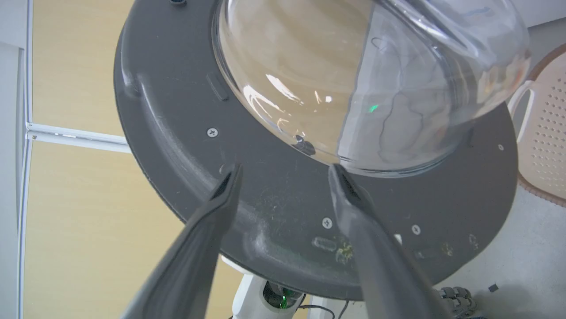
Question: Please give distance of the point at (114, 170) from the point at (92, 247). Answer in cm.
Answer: The real-world distance between the point at (114, 170) and the point at (92, 247) is approximately 32.8 cm.

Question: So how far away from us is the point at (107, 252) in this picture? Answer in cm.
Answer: The range from the camera to the point at (107, 252) is 88.3 cm.

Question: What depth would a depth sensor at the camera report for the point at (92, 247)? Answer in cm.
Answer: By my estimate, the point at (92, 247) is 87.6 cm from the camera.

